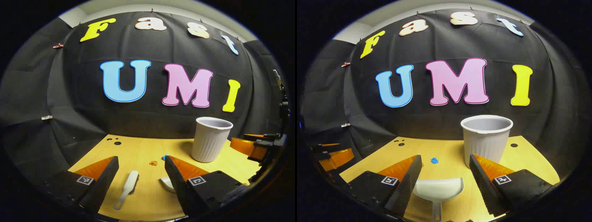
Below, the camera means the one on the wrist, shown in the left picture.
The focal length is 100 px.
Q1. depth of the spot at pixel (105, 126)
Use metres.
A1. Its depth is about 0.712 m.

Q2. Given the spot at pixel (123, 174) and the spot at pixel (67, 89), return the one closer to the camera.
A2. The nearer one is the spot at pixel (123, 174).

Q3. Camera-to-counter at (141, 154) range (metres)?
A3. Somewhere near 0.542 m.

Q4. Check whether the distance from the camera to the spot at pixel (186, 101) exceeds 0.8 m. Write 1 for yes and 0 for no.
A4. 0

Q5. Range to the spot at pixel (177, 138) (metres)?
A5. The spot at pixel (177, 138) sits about 0.743 m away.

